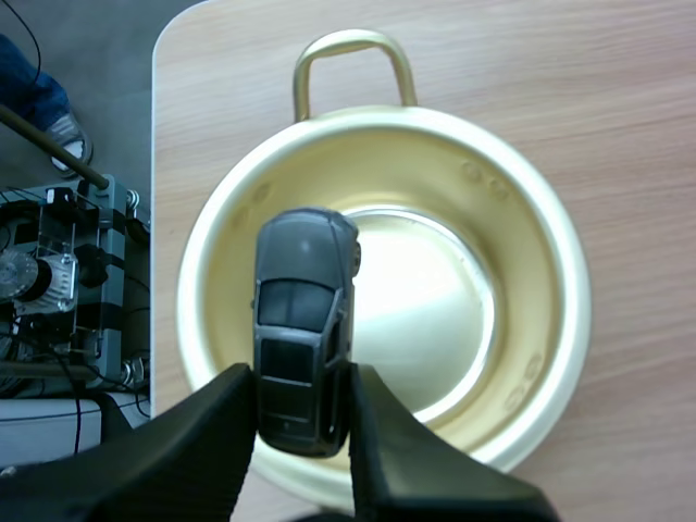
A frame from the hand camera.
Need depth of the spot at (561, 290) from the camera. Answer in a sentence. Answer: In this image, the depth of the spot at (561, 290) is roughly 6.3 inches.
Of the spot at (367, 249) and the grey toy car at (301, 305), which has the smaller depth? Answer in a sentence. Answer: In this photo, of the spot at (367, 249) and the grey toy car at (301, 305), the one closer to the camera is the grey toy car at (301, 305).
What's the distance to the spot at (64, 319) from the camera position? Answer in a sentence. Answer: The distance from the camera to the spot at (64, 319) is 30.0 inches.
Would the spot at (397, 117) be more than 10 inches from the camera in this shot? Write 1 for yes and 0 for no. Answer: 0
the depth at the spot at (571, 49)? Answer in a sentence. Answer: From the look of it, the spot at (571, 49) is 10.7 inches from the camera.
the spot at (377, 300) further than 5.3 inches from cam
Write 1 for yes and 0 for no. Answer: 1
Find the distance between the spot at (113, 319) and the camera. Answer in a sentence. Answer: The z-distance from the camera to the spot at (113, 319) is 32.9 inches.
Judging from the image, how far is the spot at (367, 249) from the grey toy car at (301, 305)? Answer in a sentence. Answer: The Euclidean distance from the spot at (367, 249) to the grey toy car at (301, 305) measures 5.6 inches.
